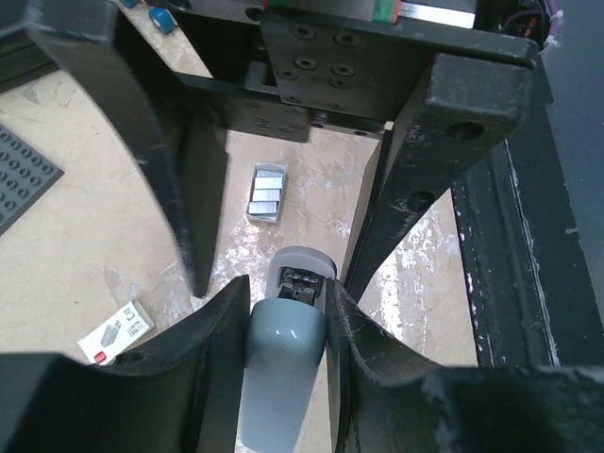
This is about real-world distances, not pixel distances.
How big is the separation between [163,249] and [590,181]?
1.394 feet

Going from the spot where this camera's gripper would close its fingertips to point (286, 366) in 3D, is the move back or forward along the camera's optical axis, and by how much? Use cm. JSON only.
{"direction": "back", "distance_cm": 2.1}

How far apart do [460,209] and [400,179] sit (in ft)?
0.919

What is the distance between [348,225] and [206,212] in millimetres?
220

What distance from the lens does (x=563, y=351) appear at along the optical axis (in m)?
0.313

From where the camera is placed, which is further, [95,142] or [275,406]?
[95,142]

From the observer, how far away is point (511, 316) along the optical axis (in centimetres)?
32.5

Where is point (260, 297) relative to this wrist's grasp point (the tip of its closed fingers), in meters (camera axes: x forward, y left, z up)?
(0.188, 0.035, -0.038)

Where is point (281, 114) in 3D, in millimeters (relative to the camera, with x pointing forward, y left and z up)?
(140, 10, 44)

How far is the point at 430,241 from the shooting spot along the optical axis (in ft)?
1.158

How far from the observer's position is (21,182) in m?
0.362

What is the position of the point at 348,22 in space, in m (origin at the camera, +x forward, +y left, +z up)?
(0.079, -0.009, 0.045)

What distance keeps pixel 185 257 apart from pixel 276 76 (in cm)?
8.0

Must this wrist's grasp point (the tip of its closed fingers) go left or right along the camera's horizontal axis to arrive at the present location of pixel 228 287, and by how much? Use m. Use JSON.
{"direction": "left", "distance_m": 0.020}

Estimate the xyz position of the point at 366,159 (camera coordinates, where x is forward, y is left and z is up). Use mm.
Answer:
(381, -61, 73)

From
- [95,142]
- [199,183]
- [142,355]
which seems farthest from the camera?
[95,142]

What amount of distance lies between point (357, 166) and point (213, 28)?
0.273 m

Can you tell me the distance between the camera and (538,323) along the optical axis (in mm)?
322

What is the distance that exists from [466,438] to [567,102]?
0.475m

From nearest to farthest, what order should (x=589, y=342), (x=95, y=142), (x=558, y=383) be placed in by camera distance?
(x=558, y=383) < (x=589, y=342) < (x=95, y=142)

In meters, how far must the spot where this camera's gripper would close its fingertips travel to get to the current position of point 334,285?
0.024

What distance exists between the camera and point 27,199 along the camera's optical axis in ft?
1.170

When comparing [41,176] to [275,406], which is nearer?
[275,406]

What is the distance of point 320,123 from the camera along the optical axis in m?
0.159

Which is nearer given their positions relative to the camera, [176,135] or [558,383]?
[558,383]

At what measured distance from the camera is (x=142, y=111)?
0.102 metres

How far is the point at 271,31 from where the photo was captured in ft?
0.278
